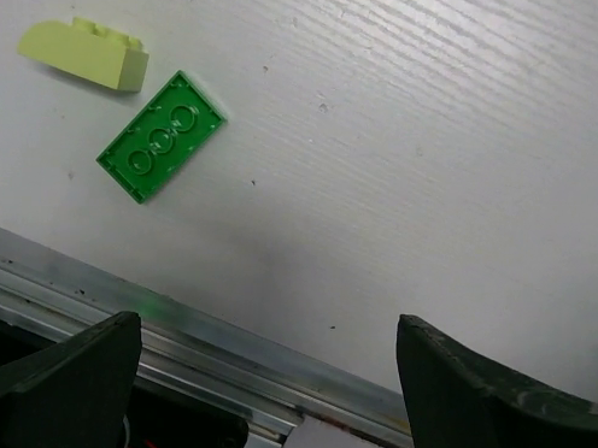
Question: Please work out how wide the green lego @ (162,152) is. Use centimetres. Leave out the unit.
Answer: 3.2

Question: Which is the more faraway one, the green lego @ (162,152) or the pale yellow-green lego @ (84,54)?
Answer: green lego

